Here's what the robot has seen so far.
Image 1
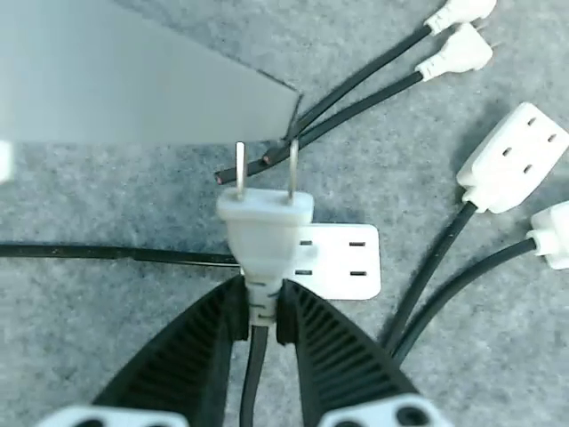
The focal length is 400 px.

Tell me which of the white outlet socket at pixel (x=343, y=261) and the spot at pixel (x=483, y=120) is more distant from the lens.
the spot at pixel (x=483, y=120)
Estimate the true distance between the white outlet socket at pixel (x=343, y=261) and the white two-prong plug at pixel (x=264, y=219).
7.4cm
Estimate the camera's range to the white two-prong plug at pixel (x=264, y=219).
11.0cm
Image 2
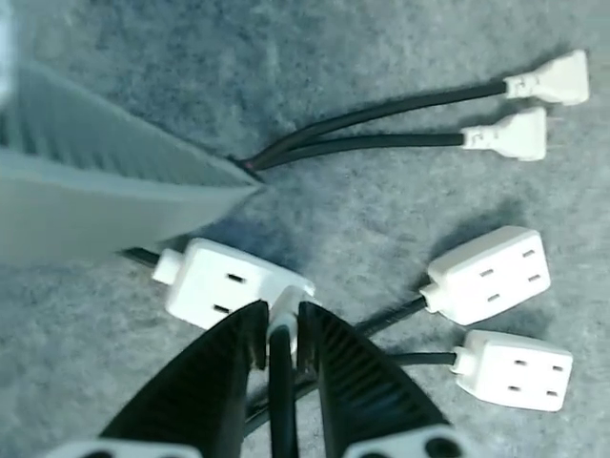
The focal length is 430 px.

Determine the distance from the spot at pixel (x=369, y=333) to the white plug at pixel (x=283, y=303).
7.1cm
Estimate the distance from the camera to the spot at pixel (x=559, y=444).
23.4cm
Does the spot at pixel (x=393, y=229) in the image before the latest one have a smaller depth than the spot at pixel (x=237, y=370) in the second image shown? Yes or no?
no
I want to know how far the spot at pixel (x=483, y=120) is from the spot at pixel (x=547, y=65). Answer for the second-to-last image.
5.8cm
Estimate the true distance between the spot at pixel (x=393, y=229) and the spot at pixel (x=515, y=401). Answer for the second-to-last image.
9.0cm
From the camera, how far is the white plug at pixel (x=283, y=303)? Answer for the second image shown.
13.1cm
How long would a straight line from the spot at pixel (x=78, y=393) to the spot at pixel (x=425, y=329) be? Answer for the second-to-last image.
14.7cm
